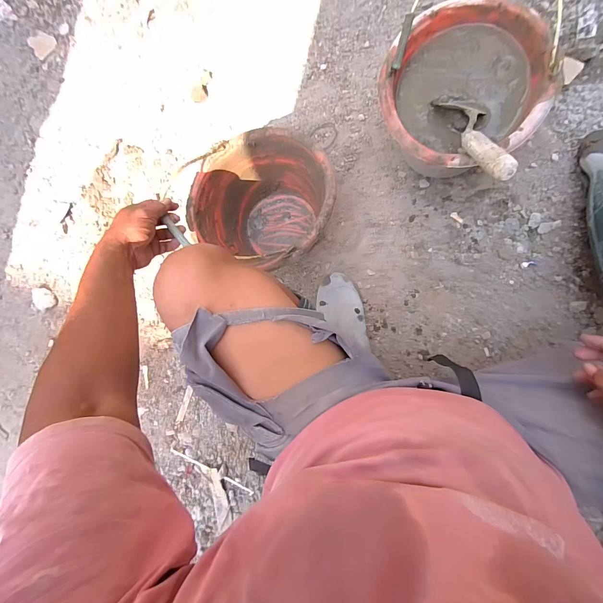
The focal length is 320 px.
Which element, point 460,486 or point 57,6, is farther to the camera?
point 57,6

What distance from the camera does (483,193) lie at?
28.23 inches

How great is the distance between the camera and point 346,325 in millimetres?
660

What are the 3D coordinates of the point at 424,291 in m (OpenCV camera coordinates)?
(0.276, -0.023, 0.721)

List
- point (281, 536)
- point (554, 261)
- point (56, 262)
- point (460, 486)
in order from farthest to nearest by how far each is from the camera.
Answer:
point (56, 262) → point (554, 261) → point (460, 486) → point (281, 536)

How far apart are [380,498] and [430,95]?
0.67 meters

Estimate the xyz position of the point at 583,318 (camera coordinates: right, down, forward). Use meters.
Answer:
(0.597, 0.036, 0.680)

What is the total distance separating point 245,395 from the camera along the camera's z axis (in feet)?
1.30

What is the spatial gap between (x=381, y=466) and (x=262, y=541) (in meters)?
0.11

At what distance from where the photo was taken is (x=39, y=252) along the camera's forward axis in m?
0.98

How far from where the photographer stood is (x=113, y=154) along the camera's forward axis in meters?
0.92

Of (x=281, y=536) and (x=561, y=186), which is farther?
(x=561, y=186)

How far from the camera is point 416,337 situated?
729 millimetres

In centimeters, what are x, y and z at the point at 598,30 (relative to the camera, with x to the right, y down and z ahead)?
(64.8, -58.9, 69.8)

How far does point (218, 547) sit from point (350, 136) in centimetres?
82.3

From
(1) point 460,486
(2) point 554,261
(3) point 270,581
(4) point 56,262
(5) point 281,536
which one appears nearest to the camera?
(3) point 270,581

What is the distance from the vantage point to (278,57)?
2.783 ft

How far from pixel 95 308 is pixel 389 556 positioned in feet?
1.21

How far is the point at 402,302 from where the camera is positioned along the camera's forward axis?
28.64 inches

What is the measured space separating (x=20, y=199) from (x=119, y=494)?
1.14m

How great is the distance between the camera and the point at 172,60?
2.982ft

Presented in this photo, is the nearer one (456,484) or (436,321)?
(456,484)

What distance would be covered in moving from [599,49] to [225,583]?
3.697ft
